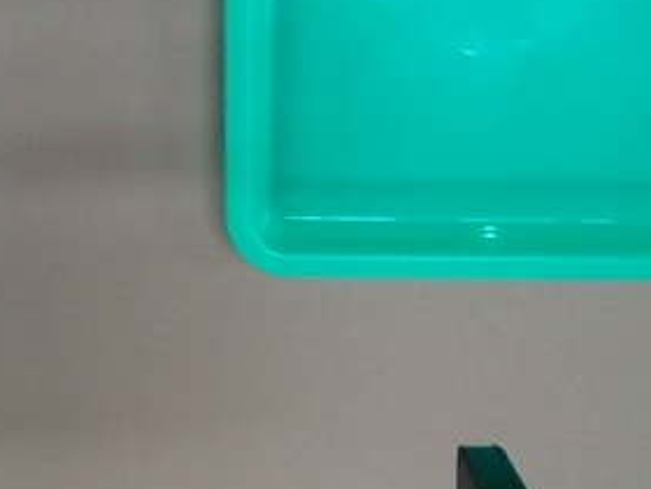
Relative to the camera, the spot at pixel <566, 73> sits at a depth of 0.513m.
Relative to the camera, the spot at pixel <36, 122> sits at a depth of 0.500m.
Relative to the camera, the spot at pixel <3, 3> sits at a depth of 0.473m.
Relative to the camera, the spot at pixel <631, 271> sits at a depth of 0.535m.
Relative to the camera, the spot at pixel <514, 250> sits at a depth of 0.528m.
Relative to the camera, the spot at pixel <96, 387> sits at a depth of 0.568m.
